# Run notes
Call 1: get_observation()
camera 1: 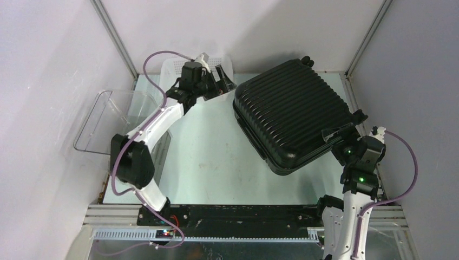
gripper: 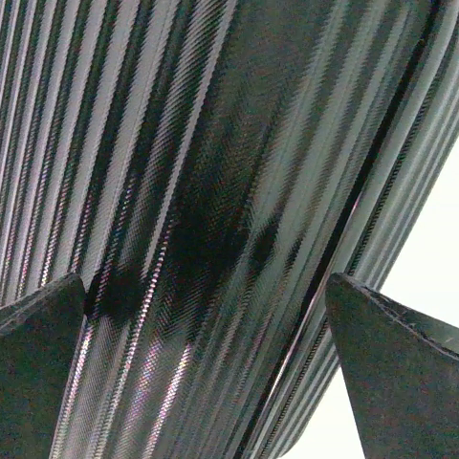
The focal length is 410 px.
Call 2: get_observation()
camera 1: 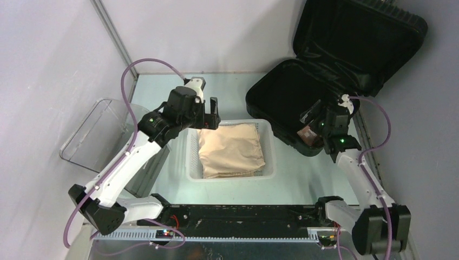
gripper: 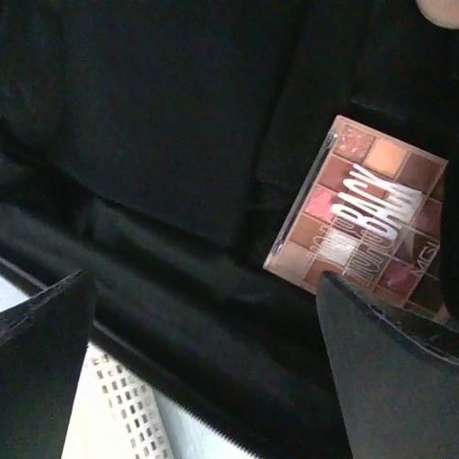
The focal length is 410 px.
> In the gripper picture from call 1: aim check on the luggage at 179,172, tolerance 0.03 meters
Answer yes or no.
no
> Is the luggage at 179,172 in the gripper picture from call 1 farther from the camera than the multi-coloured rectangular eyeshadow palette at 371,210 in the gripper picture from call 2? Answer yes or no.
no
